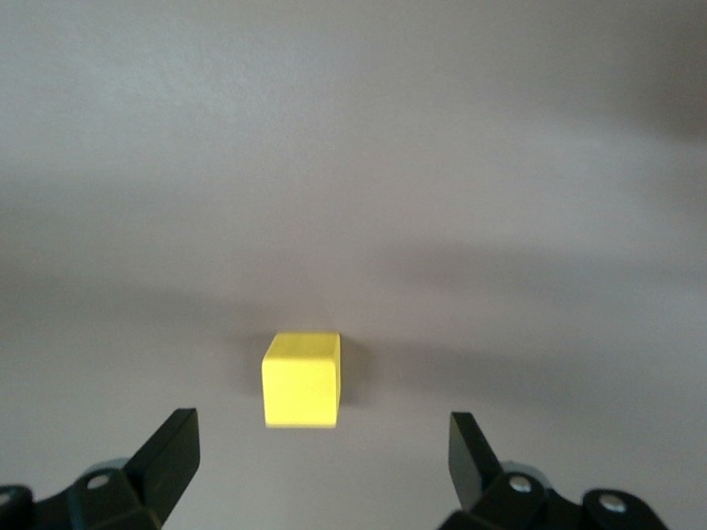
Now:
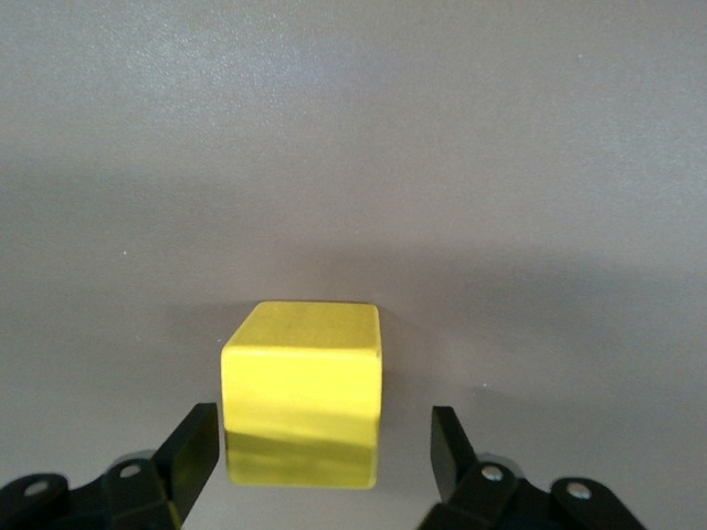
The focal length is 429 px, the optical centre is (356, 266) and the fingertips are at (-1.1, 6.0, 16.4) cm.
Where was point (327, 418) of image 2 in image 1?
[312, 394]
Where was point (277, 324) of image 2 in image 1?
[287, 345]
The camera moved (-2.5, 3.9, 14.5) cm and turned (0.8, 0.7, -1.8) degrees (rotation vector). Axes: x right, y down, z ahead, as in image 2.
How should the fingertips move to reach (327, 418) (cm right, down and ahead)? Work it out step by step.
Same point in image 1: (312, 394)
Lens distortion: small, but the parallax is too slight for a reliable depth
Depth by eye ≈ 13.3 cm
Right of the camera = (x − centre x) × depth / focal length = (327 − 356) × 13.3 / 429 = -0.9 cm
Down from the camera = (y − centre y) × depth / focal length = (418 − 266) × 13.3 / 429 = 4.7 cm
From the fingertips = (right, down, depth) − fingertips = (-0.9, 4.7, 13.3) − (-1.1, 6.0, 16.4) = (0.2, -1.3, -3.1) cm
Is that point where the fingertips would close? maybe
